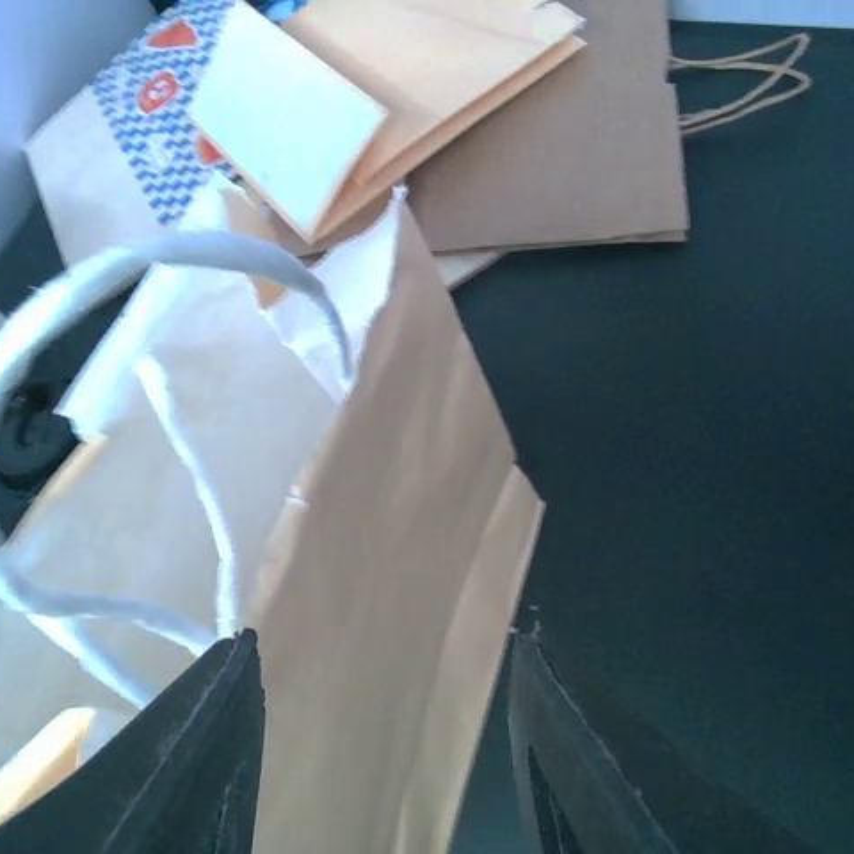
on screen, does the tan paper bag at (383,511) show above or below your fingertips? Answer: above
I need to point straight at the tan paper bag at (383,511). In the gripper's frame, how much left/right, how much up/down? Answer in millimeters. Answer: 1 mm right, 58 mm down
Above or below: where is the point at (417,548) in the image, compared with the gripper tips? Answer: above
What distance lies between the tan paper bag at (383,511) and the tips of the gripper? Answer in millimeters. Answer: approximately 144 mm
